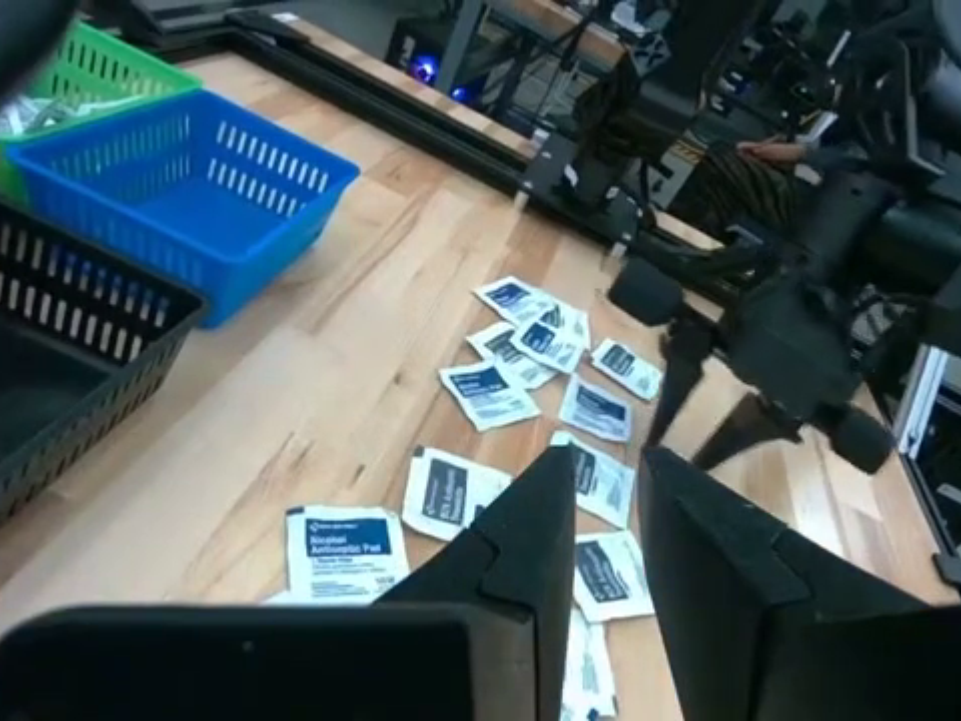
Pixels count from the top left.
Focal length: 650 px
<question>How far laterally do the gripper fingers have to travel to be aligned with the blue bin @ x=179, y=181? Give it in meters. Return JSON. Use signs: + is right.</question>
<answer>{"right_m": -0.249}</answer>
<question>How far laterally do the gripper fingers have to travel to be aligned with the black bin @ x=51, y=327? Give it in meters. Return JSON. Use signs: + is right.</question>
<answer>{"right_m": -0.231}</answer>
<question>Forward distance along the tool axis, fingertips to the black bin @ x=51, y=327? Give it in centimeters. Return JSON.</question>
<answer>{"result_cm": 17.4}</answer>
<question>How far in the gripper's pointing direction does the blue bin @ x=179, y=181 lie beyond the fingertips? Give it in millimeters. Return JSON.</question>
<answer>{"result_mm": 329}</answer>
